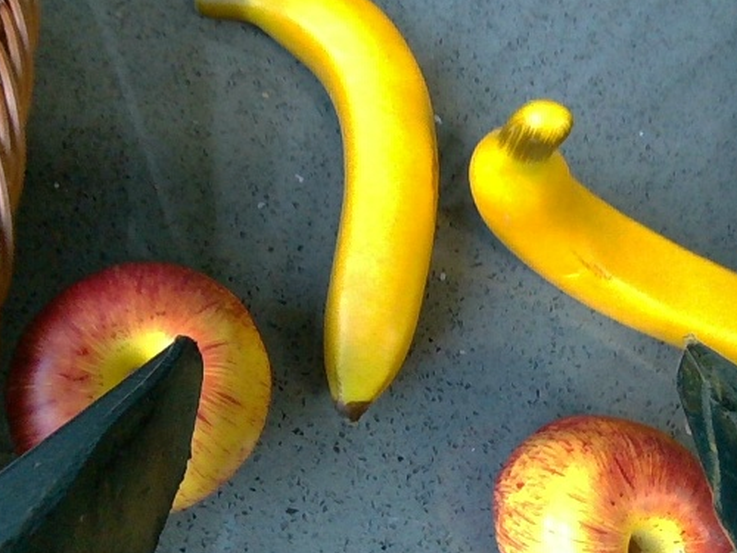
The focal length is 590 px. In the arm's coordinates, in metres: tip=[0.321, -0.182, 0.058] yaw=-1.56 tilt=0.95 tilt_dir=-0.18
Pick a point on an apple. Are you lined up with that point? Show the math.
Apple: pixel (105, 326)
Where the gripper would land if it went straight down: (302, 424)
Error right in the picture ≈ -0.066 m
Error up in the picture ≈ 0.018 m
Picture right, in the arm's axes = (cos(yaw), sin(yaw)) = (cos(-1.56), sin(-1.56)) = (0.011, -1.000)
Picture up, in the arm's axes = (-sin(yaw), cos(yaw)) = (1.000, 0.011)
Move = error right · picture right + error up · picture up = -0.066 · (0.011, -1.000) + 0.018 · (1.000, 0.011) = (0.017, 0.066) m
New position = tip + move = (0.321, -0.182) + (0.017, 0.066) = (0.338, -0.116) m
Distance to move = √(0.017² + 0.066²) = 0.068 m
Lined up (within 0.02 m)? 0.068 ≥ 0.02, so no
